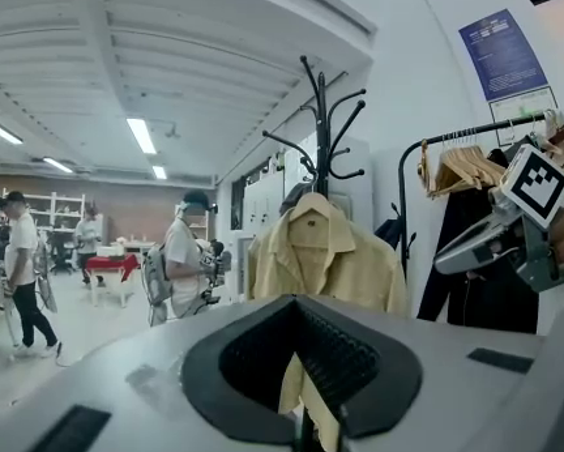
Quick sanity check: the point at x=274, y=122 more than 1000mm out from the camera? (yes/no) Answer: Yes
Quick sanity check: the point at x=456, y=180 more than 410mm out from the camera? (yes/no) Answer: Yes
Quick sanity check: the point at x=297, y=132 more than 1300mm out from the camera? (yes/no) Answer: Yes
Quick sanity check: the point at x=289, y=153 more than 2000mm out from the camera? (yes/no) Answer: No
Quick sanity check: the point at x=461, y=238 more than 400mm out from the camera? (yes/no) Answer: No
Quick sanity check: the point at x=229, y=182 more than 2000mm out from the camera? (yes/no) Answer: Yes
